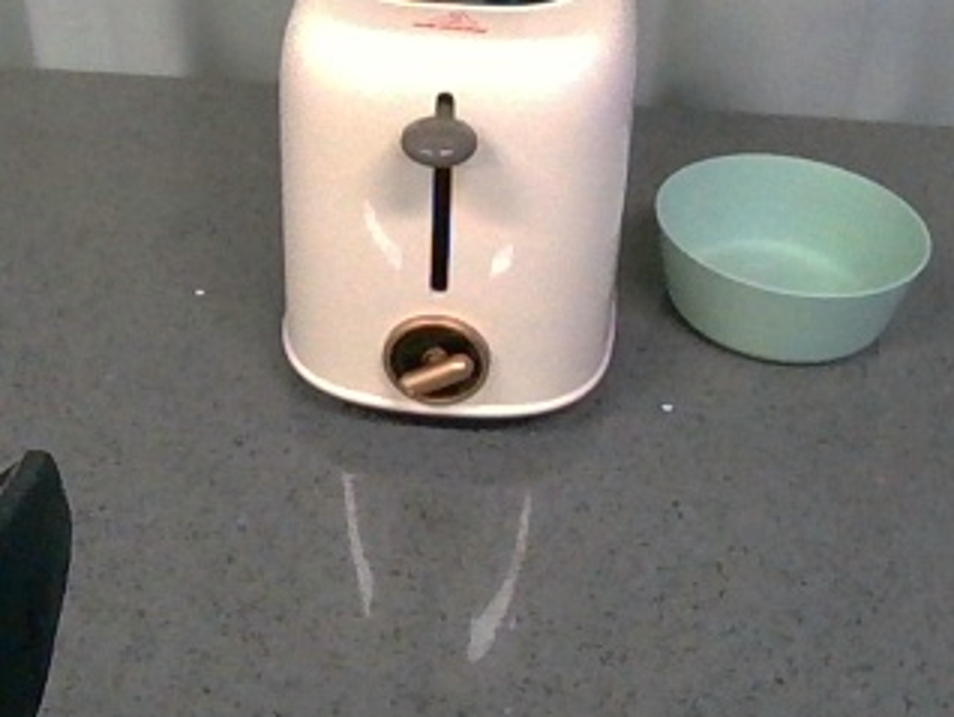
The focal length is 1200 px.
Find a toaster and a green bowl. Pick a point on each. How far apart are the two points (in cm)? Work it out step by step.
Toaster: pixel (460, 121), depth ≈ 38.5 cm
Green bowl: pixel (793, 256), depth ≈ 58.7 cm
Offset in the image plane ≈ 17.4 cm
Depth offset = 58.7 - 38.5 = 20.2 cm
Distance = √(offset in the image plane² + depth offset²) = √(17.4² + 20.2²) = 26.7 cm
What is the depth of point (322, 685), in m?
0.372
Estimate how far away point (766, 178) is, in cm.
59.1
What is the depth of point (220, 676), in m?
0.374
